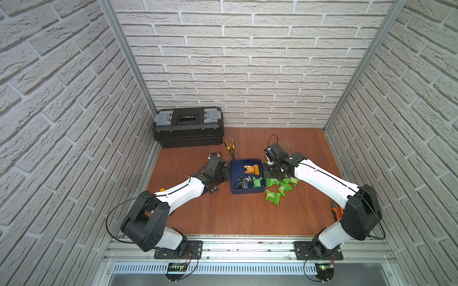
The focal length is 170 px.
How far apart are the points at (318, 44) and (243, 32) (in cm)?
37.1
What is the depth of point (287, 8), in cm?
72.8
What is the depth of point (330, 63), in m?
0.919
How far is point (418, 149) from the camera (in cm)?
63.1
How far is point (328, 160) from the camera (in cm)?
106.7
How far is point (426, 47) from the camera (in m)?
0.606
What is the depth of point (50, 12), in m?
0.503
